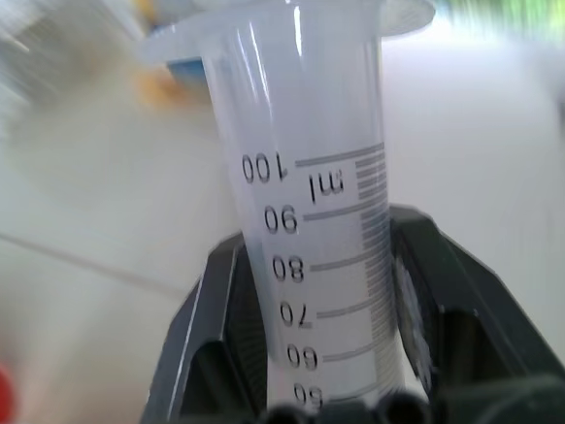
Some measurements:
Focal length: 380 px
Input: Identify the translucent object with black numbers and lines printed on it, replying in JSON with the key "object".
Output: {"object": "plastic measuring cylinder or syringe barrel"}
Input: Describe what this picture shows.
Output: A black gripper holds a translucent plastic measuring tube marked in millilitres, its printed numbers upside down, over a blurry pale surface.
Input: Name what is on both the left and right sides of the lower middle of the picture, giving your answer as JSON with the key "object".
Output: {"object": "black gripper jaws"}
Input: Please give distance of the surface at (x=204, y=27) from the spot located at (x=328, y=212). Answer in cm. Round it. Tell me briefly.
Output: Roughly 4 cm in a straight line.
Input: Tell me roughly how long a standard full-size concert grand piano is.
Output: A concert grand piano is roughly 2.7 metres (about 9 feet) long.
